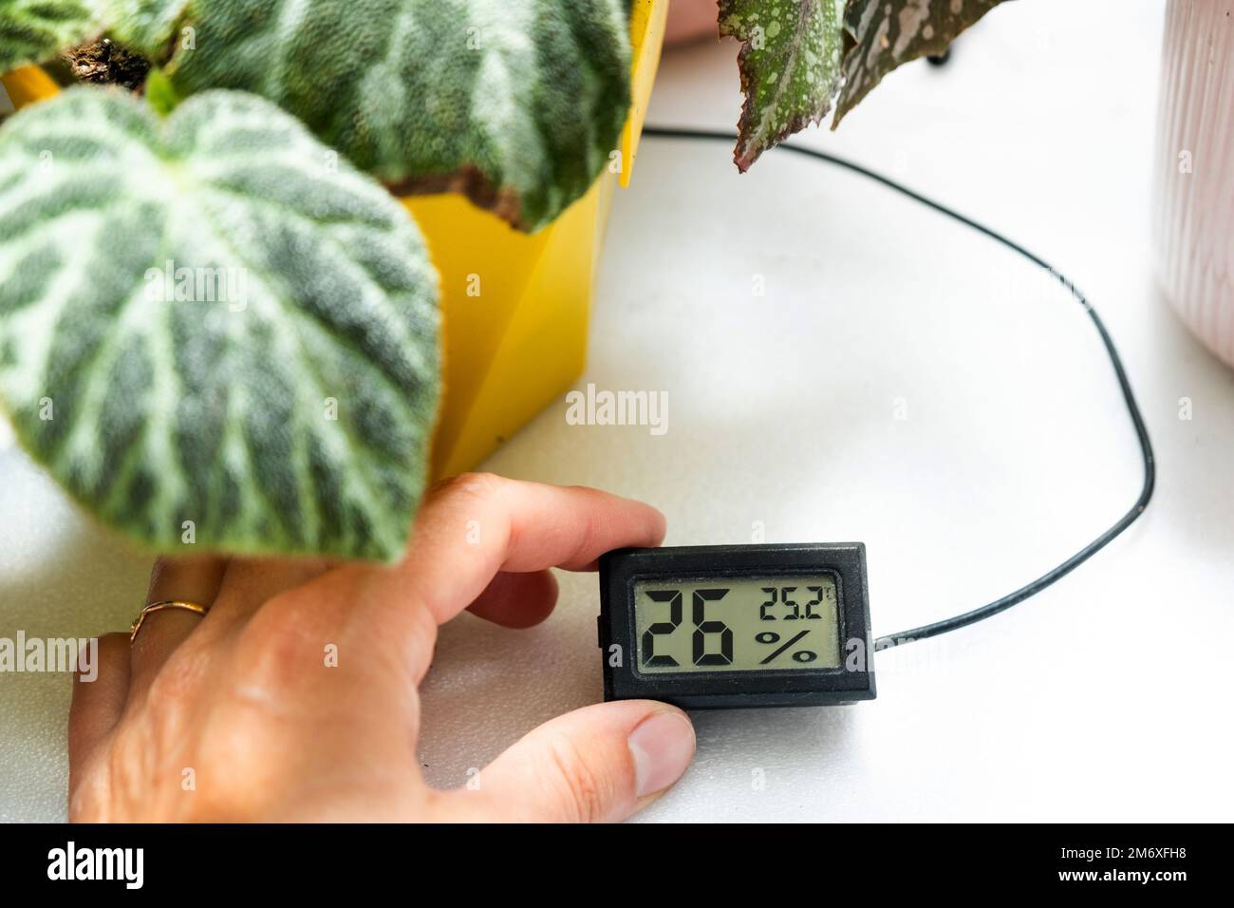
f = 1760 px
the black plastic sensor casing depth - 304 mm.
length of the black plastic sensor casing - 47 mm.
